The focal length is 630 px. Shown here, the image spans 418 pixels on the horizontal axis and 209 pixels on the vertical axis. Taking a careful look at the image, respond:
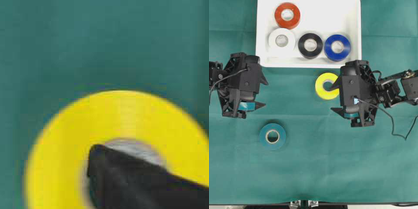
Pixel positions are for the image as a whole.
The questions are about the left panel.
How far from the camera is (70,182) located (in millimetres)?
240

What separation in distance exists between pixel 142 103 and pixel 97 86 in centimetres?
2.5

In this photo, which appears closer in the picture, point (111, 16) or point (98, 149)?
point (98, 149)

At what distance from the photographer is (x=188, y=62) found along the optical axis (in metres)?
0.28

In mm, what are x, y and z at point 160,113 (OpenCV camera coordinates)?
(22, 4, 252)

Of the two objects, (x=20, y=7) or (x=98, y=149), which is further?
(x=20, y=7)

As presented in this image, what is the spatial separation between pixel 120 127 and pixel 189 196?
13.8 cm

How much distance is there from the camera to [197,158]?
0.25 metres

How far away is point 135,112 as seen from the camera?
250mm

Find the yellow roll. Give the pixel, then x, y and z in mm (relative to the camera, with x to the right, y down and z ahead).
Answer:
(66, 188), at (-14, 32, 239)

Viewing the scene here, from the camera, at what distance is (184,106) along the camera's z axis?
0.895ft

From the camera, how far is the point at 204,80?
0.28 meters

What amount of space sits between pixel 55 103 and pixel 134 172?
14.1 cm

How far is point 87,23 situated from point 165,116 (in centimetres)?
5.5

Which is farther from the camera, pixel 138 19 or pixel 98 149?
pixel 138 19

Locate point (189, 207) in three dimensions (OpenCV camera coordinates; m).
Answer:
(0.014, 0.017, 0.105)

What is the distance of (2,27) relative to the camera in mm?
265

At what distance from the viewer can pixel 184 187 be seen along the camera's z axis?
0.12 meters
